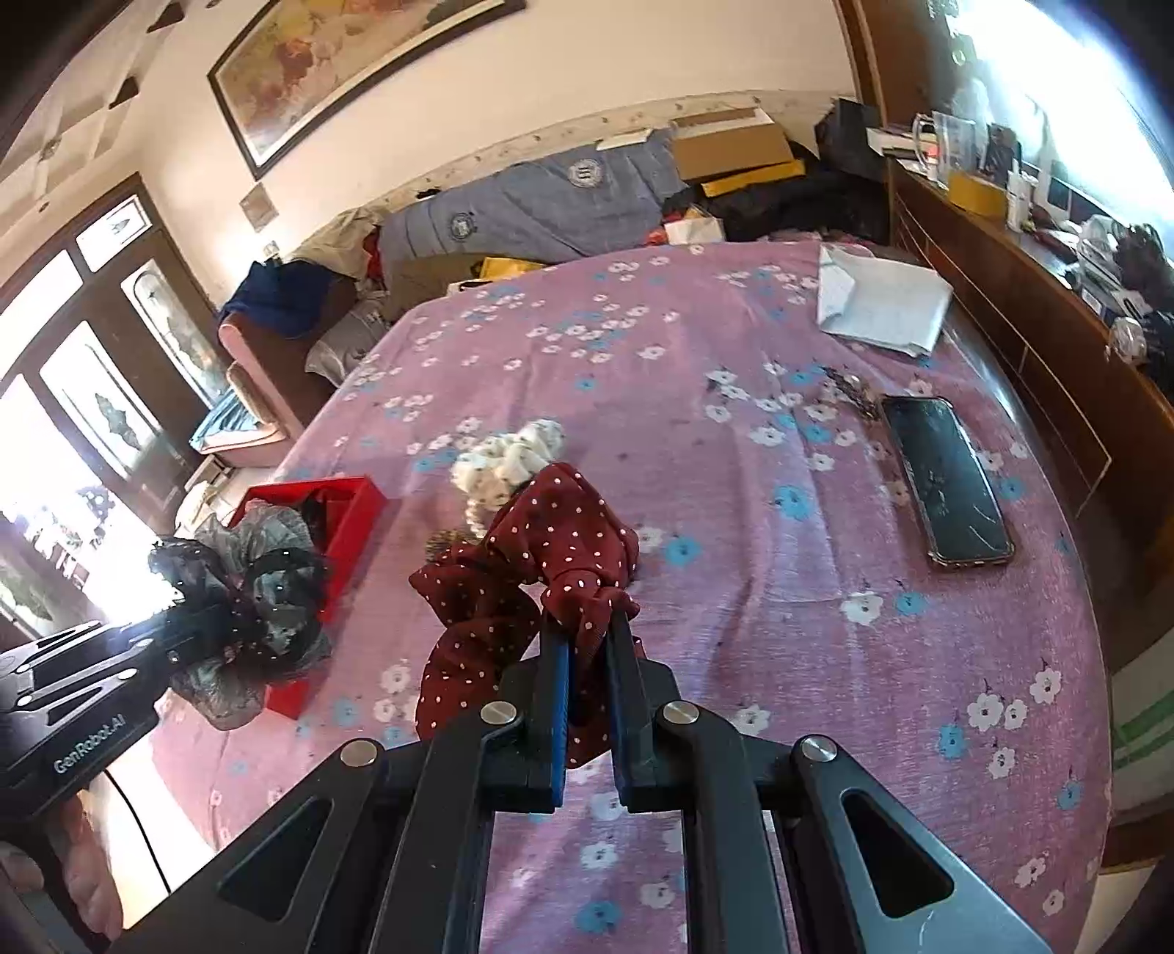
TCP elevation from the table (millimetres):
135
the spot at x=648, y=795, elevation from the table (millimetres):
171
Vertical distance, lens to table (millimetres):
253
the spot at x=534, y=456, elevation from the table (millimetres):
37
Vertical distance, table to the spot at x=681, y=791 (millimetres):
171
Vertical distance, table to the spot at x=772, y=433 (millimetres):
0
